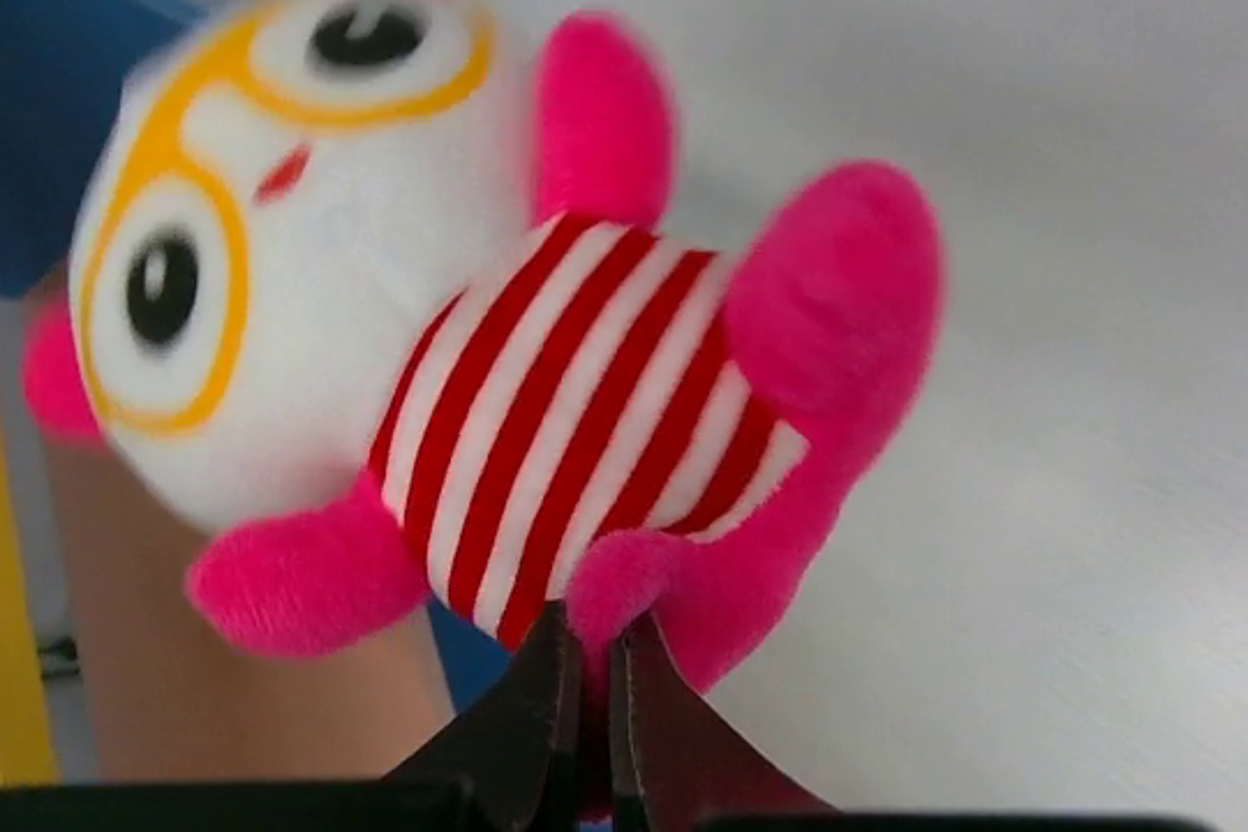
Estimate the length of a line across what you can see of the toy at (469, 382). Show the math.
True size ≈ 11.5 cm
Opposite edges: (381, 626), (602, 16)
Size in pixels = √((602 − 381)² + (626 − 16)²) = 649 px
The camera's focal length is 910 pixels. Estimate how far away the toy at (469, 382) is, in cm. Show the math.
Distance from the camera = focal length × true size ÷ size in pixels = 910 × 11.5 ÷ 649 = 16.1 cm
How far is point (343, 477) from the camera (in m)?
0.169
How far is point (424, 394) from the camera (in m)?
0.157
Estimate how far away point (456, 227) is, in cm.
15.9
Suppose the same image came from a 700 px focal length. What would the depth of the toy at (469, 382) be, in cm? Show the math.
Distance from the camera = focal length × true size ÷ size in pixels = 700 × 11.5 ÷ 649 = 12.4 cm
